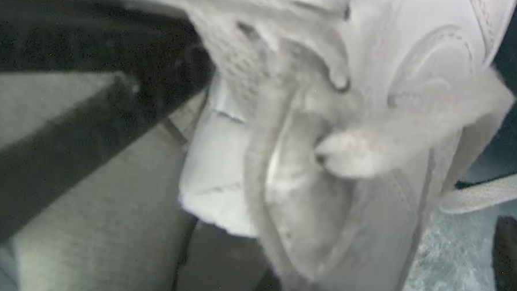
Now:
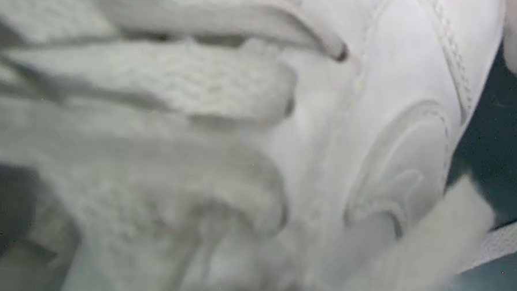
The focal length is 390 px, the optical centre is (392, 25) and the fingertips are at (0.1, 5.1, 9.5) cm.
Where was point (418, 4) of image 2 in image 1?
out of view
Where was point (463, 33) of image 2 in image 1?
out of view
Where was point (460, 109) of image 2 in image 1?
[482, 41]
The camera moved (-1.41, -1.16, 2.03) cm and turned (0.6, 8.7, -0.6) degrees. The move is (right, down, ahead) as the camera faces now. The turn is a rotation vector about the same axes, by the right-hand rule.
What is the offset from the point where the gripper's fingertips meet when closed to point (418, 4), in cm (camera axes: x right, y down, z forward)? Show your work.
Match in image 1: out of view, so can't triangulate
Depth by eye ≈ 8.7 cm
Right of the camera = (x - centre x) * depth / focal length = (418 - 392) * 8.7 / 390 = 0.6 cm
Down from the camera = (y - centre y) * depth / focal length = (4 - 25) * 8.7 / 390 = -0.5 cm
From the fingertips = (right, down, depth) - fingertips = (0.6, -0.5, 8.7) - (0.1, 5.1, 9.5) = (0.5, -5.6, -0.8) cm
Between the fingers? no
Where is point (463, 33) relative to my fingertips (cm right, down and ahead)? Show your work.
Match in image 1: out of view, so can't triangulate
Depth by eye ≈ 9.5 cm
Right of the camera = (x - centre x) * depth / focal length = (463 - 392) * 9.5 / 390 = 1.7 cm
Down from the camera = (y - centre y) * depth / focal length = (33 - 25) * 9.5 / 390 = 0.2 cm
From the fingertips = (right, down, depth) - fingertips = (1.7, 0.2, 9.5) - (0.1, 5.1, 9.5) = (1.6, -4.9, 0.0) cm
Between the fingers? no
